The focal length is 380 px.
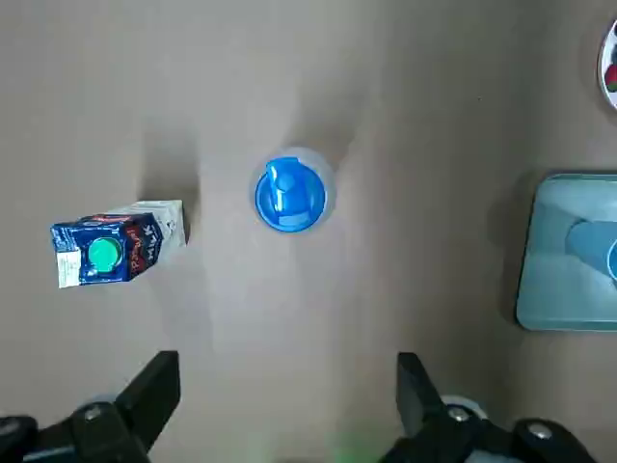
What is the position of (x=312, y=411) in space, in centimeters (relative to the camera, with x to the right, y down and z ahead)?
(0.5, 30.9, 65.9)

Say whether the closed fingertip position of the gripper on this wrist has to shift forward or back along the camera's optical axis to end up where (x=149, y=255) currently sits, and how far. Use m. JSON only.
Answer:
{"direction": "forward", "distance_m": 0.292}

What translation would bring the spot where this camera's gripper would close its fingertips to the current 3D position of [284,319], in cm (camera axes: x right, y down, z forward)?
(-3.4, 8.6, 46.3)

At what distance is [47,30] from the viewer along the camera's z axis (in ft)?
1.71

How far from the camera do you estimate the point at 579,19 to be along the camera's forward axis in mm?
514

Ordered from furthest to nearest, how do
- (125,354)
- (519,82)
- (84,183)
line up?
(125,354) > (84,183) > (519,82)

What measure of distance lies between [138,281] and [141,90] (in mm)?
294

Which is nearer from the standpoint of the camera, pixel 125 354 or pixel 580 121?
pixel 580 121

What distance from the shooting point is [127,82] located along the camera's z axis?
53.6 centimetres

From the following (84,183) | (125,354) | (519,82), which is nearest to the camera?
(519,82)

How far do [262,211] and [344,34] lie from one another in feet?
1.10

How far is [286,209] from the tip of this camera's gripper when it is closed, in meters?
0.18

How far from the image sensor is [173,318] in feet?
2.03

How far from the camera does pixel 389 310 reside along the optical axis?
2.014 ft

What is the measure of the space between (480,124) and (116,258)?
516 millimetres

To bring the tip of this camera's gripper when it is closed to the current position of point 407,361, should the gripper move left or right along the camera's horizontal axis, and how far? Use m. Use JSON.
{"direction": "right", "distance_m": 0.042}

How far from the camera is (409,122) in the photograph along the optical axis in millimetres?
547

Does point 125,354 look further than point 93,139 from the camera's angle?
Yes

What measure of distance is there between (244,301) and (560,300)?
1.678 feet

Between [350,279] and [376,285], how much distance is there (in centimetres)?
4.3

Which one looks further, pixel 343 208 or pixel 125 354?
pixel 125 354

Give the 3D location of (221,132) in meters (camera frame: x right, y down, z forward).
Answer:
(-0.131, -0.154, 0.551)

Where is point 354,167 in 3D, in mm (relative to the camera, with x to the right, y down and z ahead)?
(66, -104, 562)

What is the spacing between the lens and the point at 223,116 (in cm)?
54.6

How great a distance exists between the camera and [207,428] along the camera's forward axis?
0.67 m

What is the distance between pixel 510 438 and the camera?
0.10 metres

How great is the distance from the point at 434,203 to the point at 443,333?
0.725 feet
